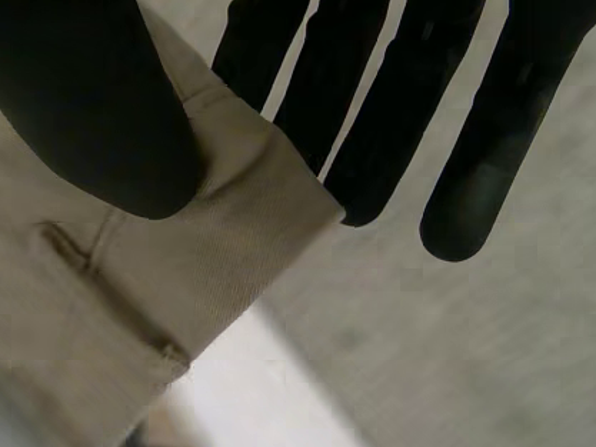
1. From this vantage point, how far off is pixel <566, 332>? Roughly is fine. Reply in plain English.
Relative to the camera, pixel <566, 332> sits at a depth of 59 centimeters.
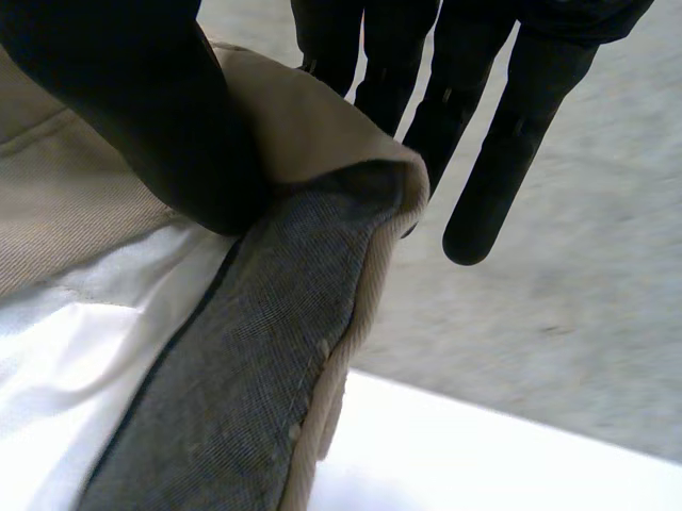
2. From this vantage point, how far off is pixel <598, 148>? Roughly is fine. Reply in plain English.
Relative to the camera, pixel <598, 148> sits at a depth of 45 centimeters.
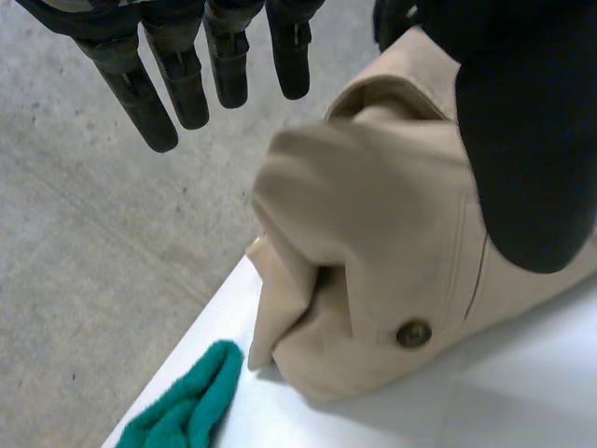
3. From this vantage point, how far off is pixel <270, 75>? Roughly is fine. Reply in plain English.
Relative to the camera, pixel <270, 75> sits at a depth of 82 centimeters.
